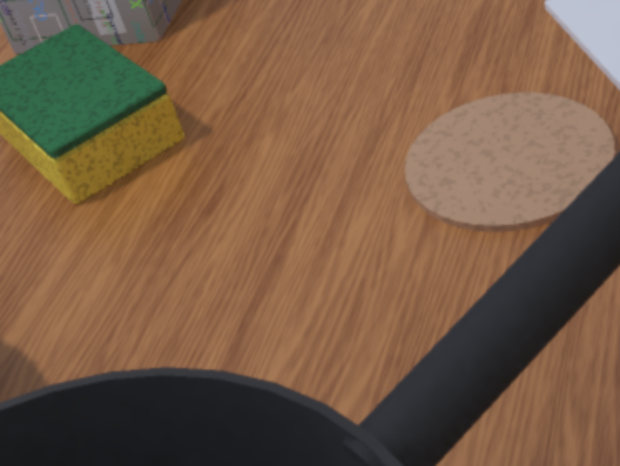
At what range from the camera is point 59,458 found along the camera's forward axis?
345mm

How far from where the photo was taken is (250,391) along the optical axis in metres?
0.314

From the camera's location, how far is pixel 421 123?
57.6 cm

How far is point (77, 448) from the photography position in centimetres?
34.4

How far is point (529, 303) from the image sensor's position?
29.9 centimetres

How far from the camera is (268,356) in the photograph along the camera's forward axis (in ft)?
1.575

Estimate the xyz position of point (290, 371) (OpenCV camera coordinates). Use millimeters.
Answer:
(-8, 57, 471)

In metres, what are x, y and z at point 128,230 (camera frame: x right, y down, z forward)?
(-0.091, -0.001, 0.568)

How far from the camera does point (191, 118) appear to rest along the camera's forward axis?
63.0 centimetres

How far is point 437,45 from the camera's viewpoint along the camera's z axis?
0.626m
